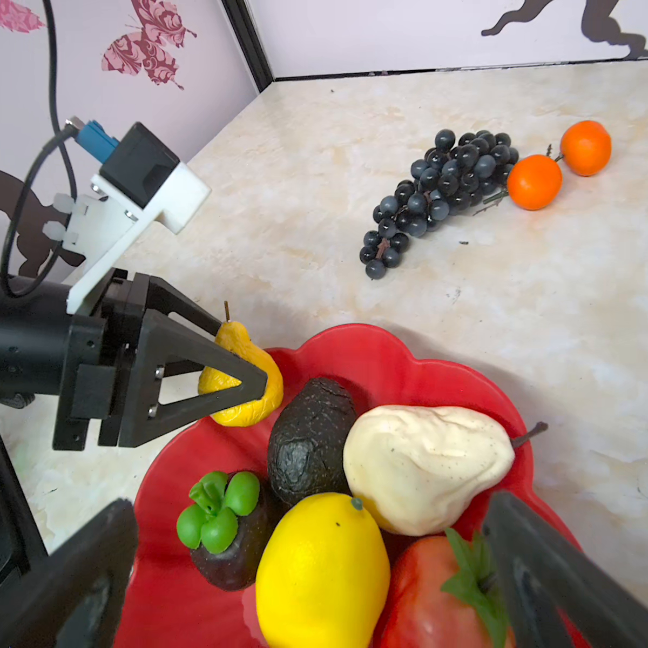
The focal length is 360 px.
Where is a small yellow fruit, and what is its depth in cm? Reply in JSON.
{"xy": [323, 572], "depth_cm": 16.7}
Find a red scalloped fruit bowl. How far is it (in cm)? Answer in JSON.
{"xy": [179, 611], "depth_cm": 22.3}
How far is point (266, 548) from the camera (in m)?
0.200
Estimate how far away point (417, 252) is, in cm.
35.1
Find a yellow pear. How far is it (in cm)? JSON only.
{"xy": [251, 412], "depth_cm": 23.4}
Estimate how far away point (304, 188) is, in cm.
48.5
